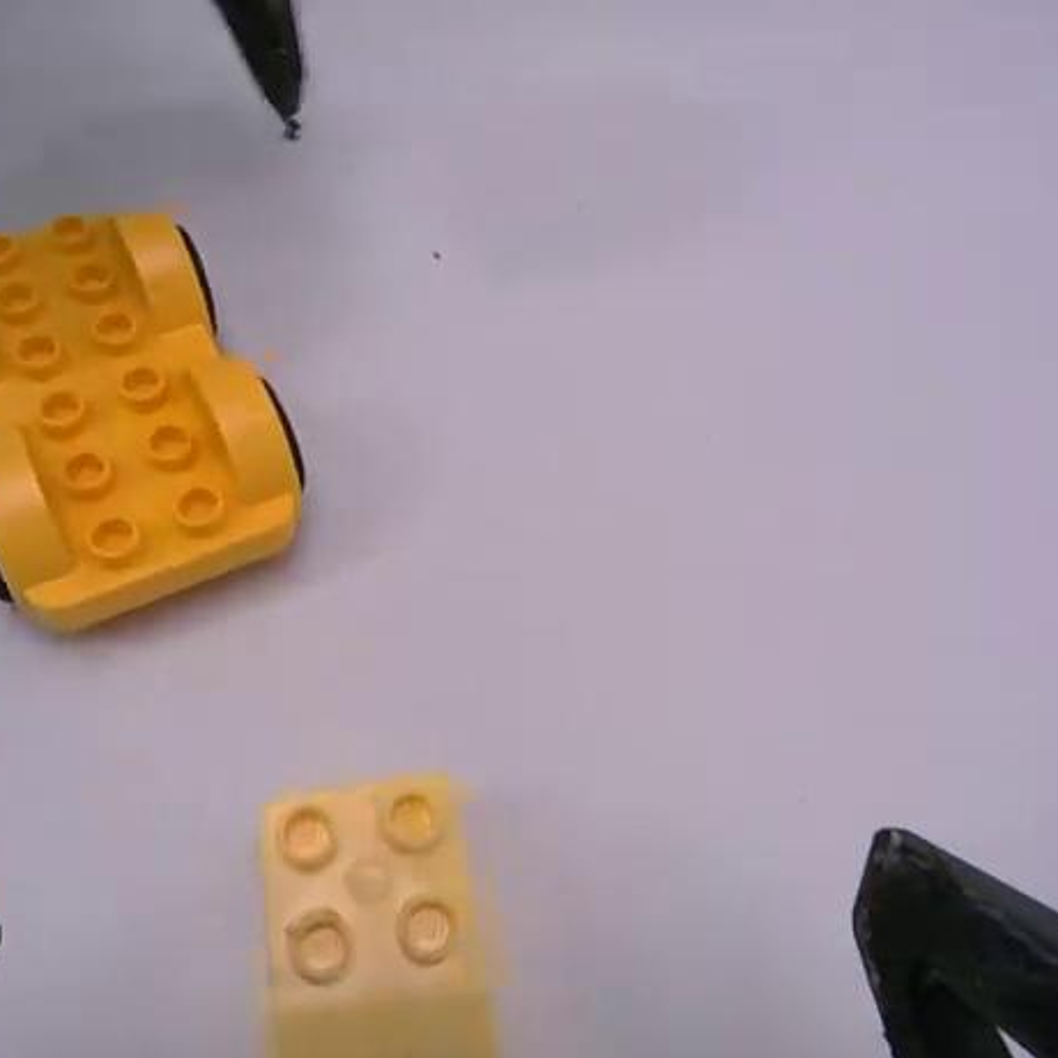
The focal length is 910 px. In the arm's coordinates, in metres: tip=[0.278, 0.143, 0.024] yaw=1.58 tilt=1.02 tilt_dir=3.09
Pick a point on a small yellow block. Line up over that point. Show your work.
Small yellow block: at (378, 962)
Spot straight below the gripper: (396, 947)
Offset right in the image ≈ -0.003 m
Offset up in the image ≈ -0.002 m
Image right, in the arm's axes = (cos(yaw), sin(yaw)) = (cos(1.58), sin(1.58)) = (-0.009, 1.000)
Image up, in the arm's axes = (-sin(yaw), cos(yaw)) = (-1.000, -0.009)
Move = offset right × image right + offset up × image up = -0.003 × (-0.009, 1.000) + (-0.002) × (-1.000, -0.009) = (0.002, -0.003) m
New position = tip + move = (0.278, 0.143) + (0.002, -0.003) = (0.280, 0.140) m
Length of the move = √(0.002² + (-0.003)²) = 0.004 m
Already lined up (within 0.02 m)? 0.004 < 0.02, so yes
